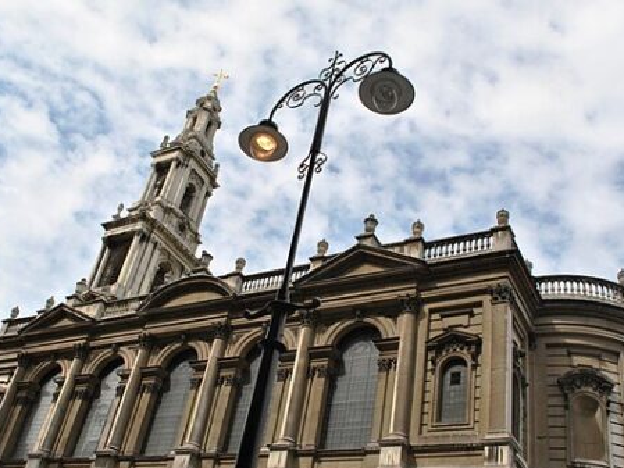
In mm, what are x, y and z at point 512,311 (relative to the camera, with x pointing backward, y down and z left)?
(-22492, 2416, -6207)

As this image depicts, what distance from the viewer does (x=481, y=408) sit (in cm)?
2056

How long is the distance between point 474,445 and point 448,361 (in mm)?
3093

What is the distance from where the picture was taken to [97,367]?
30580mm

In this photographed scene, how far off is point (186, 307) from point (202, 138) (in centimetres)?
2286

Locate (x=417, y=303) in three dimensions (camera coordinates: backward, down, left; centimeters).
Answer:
(-2372, 228, -347)

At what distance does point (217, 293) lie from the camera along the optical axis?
2869 centimetres

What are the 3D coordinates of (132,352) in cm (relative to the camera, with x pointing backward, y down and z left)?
(-2995, 497, 754)

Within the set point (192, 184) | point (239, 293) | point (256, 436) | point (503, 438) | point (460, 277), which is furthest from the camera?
point (192, 184)

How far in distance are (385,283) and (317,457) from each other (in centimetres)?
617

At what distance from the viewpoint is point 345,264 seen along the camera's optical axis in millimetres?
25676

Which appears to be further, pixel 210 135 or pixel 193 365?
pixel 210 135

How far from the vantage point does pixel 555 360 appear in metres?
24.4

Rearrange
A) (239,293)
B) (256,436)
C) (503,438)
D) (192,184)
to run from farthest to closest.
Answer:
(192,184) → (239,293) → (503,438) → (256,436)

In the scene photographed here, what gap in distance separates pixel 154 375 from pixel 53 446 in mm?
5393

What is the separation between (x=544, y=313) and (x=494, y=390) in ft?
18.3

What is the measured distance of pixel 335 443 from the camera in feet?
74.3

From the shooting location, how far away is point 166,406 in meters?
27.6

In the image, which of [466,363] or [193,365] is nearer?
[466,363]

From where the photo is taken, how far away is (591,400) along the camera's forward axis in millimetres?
23236

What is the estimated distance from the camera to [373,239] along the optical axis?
26.0m

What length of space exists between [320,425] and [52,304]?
19.6 meters

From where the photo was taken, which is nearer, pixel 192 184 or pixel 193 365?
pixel 193 365
